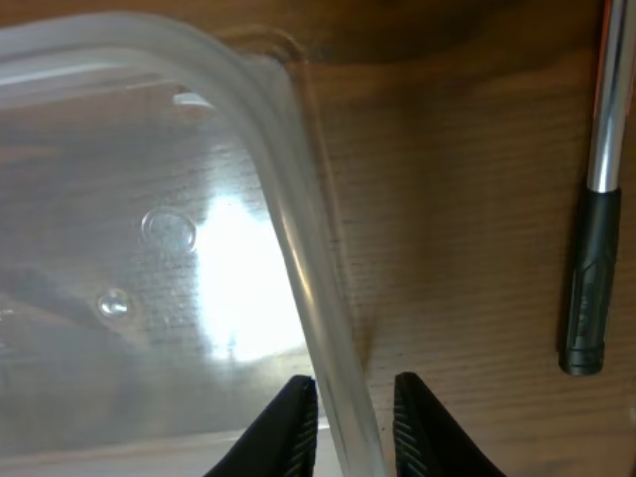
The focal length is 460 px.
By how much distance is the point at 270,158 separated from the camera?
0.16 m

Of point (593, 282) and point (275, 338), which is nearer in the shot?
point (593, 282)

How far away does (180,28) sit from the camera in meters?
0.14

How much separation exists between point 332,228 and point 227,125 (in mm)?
51

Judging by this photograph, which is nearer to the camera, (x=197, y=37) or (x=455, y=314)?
(x=197, y=37)

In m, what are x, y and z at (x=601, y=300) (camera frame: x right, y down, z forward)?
(0.106, 0.023, 0.163)

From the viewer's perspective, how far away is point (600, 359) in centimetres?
17.5

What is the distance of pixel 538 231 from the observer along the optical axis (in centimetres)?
16.4

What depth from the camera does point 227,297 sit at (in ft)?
0.60

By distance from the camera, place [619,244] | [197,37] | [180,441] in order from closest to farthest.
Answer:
[197,37]
[619,244]
[180,441]

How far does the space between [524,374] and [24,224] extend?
0.685ft

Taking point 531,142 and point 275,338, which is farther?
point 275,338

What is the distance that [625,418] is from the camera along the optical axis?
201 millimetres

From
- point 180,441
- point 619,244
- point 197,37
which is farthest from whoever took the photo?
point 180,441

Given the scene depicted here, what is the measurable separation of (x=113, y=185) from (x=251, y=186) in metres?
0.05

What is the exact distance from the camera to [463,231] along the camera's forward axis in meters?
0.17

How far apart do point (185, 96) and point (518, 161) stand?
0.11 meters

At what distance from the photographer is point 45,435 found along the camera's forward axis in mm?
222

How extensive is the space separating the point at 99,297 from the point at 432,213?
13.4 centimetres

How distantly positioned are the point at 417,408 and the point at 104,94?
0.444 feet

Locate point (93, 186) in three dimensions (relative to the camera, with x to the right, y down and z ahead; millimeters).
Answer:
(-78, -18, 165)

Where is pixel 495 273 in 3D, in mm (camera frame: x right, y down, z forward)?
(69, 14, 172)

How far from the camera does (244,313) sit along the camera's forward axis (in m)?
0.18
